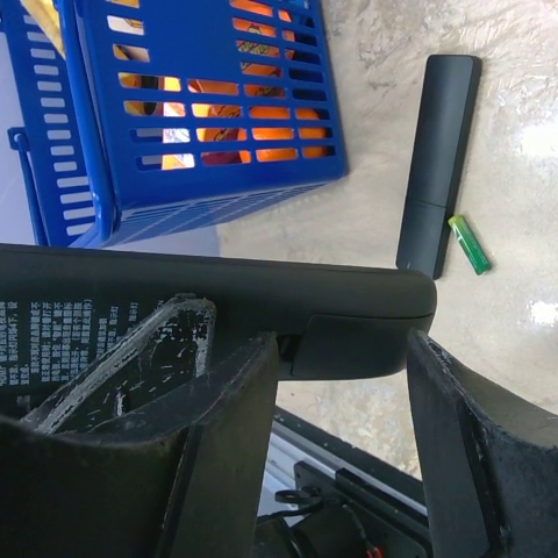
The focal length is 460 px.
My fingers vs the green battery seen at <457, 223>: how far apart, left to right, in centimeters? 7.7 centimeters to the right.
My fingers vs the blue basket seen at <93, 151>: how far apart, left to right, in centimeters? 13.0 centimeters to the left.
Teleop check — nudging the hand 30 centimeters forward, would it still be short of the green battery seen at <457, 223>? No.
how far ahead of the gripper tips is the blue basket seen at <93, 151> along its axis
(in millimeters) 123 millimeters.
